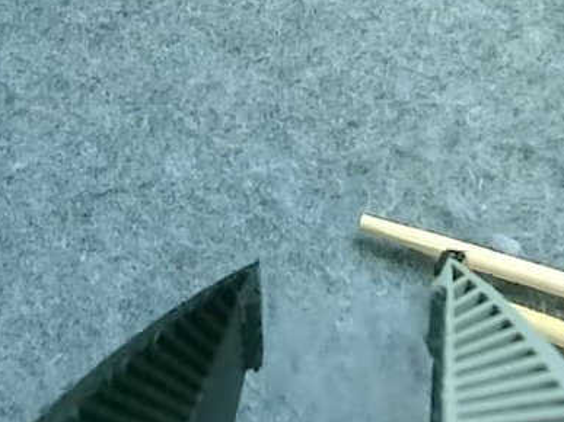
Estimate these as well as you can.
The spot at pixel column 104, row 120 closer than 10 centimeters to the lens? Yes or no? no
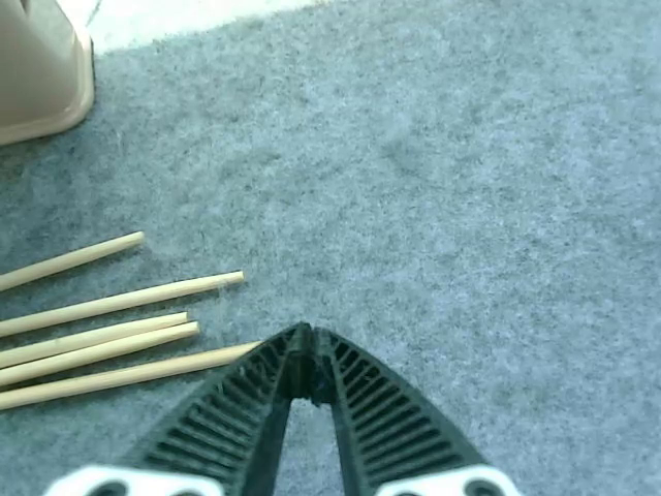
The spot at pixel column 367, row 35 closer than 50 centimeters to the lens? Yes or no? yes
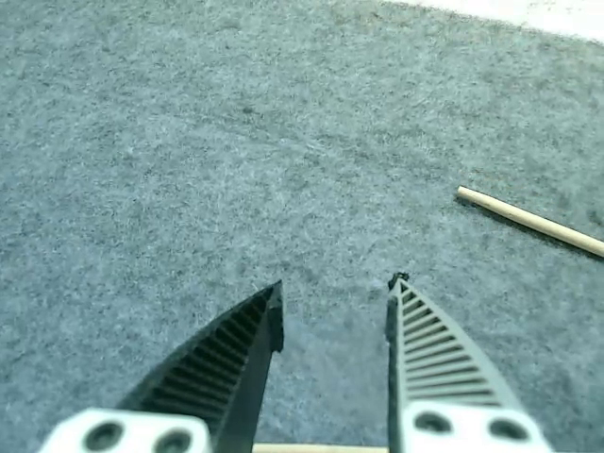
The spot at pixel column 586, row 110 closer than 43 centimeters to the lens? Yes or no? yes
